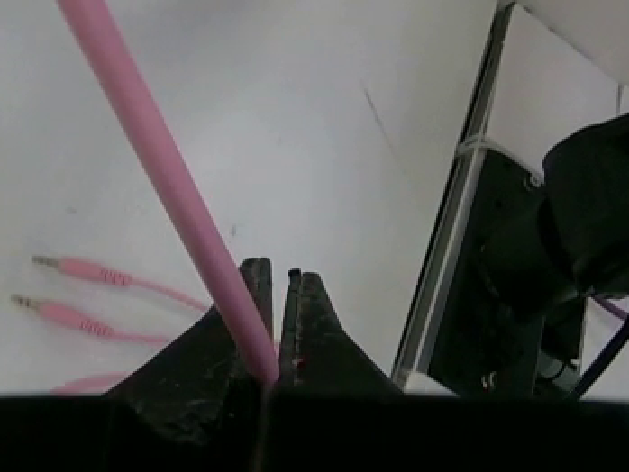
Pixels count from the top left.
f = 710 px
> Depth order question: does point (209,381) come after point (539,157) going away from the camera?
No
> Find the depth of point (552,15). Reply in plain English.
Point (552,15) sits 25.4 inches from the camera.
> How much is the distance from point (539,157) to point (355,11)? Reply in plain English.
Measured in 3D, the distance from point (539,157) to point (355,11) is 7.3 inches.
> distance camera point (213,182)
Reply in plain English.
In camera coordinates, point (213,182) has a depth of 15.8 inches.
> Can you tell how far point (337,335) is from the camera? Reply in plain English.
Along the camera's viewing axis, point (337,335) is 4.1 inches out.
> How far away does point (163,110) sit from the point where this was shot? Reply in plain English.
The distance from the camera to point (163,110) is 15.9 inches.
